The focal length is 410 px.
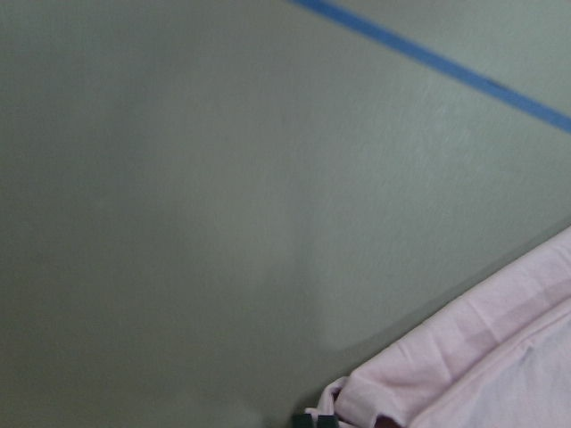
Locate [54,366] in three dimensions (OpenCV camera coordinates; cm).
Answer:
(-9.2, 6.0, 16.5)

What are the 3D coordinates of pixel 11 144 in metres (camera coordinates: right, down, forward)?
(-0.118, -0.031, 0.178)

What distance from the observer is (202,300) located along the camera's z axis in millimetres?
180

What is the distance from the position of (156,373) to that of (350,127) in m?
0.143

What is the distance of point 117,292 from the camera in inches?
6.86

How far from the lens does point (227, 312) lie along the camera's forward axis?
0.181 m

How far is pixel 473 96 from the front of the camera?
223 millimetres

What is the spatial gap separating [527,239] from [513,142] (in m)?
0.053

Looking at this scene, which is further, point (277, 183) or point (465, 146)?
point (465, 146)

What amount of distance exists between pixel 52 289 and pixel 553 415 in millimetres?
235

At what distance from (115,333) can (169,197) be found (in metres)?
0.061

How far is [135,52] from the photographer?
0.194 metres

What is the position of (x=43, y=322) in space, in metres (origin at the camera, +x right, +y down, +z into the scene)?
(-0.098, 0.043, 0.167)

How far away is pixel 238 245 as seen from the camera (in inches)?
7.35

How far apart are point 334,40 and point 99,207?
141mm

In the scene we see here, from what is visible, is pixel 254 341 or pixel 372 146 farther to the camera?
pixel 372 146

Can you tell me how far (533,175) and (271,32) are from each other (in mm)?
156

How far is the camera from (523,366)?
19.7 cm

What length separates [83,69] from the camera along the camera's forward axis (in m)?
0.189

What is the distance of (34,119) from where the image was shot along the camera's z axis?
0.181m

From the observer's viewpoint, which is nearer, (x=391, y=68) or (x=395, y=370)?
(x=395, y=370)
